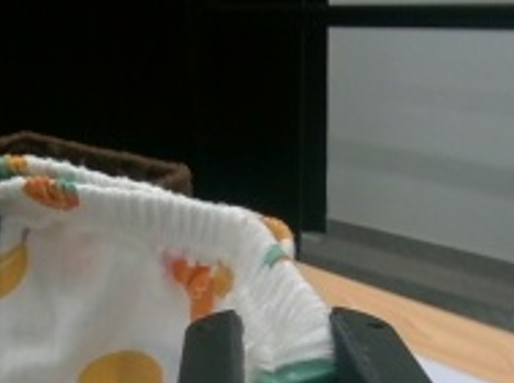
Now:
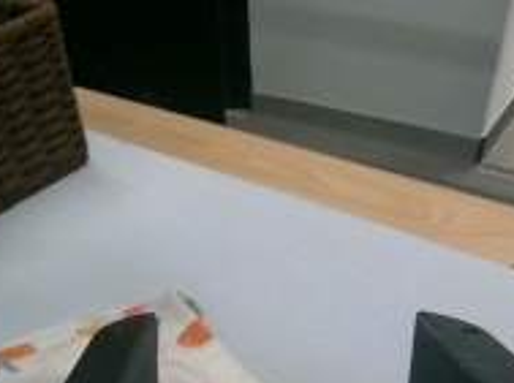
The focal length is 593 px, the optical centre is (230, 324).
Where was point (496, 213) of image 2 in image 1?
out of view
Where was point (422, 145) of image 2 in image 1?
[496, 275]
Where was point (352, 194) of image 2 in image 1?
[452, 346]
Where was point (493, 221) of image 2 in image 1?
out of view
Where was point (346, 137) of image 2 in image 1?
[418, 264]
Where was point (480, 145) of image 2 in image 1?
out of view
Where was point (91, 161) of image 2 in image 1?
hidden
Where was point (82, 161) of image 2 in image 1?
hidden
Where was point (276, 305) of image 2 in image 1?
out of view
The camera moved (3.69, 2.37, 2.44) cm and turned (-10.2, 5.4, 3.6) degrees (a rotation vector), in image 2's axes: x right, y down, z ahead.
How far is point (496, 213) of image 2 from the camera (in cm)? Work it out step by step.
In image 1: out of view, so can't triangulate
Estimated depth ≈ 43.9 cm
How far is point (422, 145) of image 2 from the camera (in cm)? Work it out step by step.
In image 1: (496, 275)
Lens distortion: small
With the camera's turn undone = (496, 275) rotated by (10.2, -5.4, -3.6) degrees = (432, 155)
Disparity in x = 432 − 422 = 10 px
Pixels from centre = 432 − 230 = 202 px
Depth = (focal length × move right − pixels from centre × move ahead) ÷ disparity = (593 × 3.69 − 202 × 2.44) ÷ 10 = (2188.17 − 492.88) ÷ 10 = 1695.29 ÷ 10 = 169.5 cm
